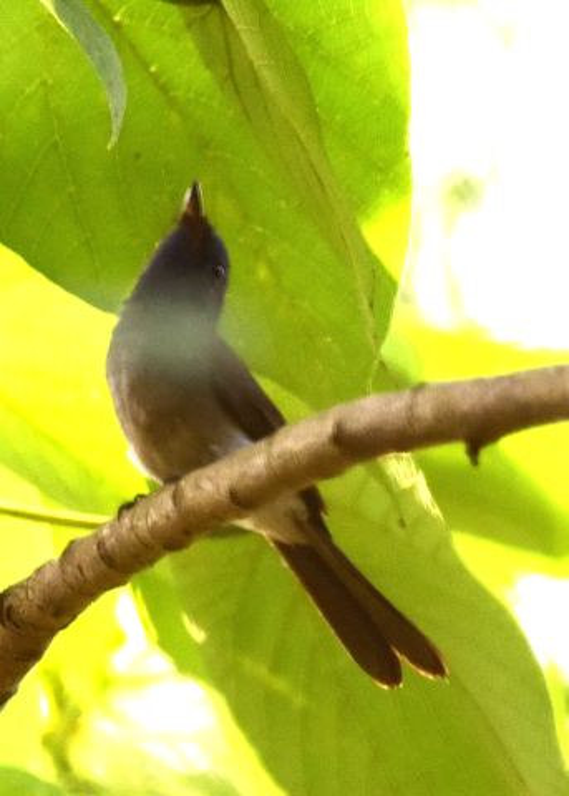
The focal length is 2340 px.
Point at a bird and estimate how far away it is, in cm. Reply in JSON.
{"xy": [226, 417], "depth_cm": 63.5}
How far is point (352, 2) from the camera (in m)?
0.47
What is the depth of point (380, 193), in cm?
46.3
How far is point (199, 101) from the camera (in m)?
0.48
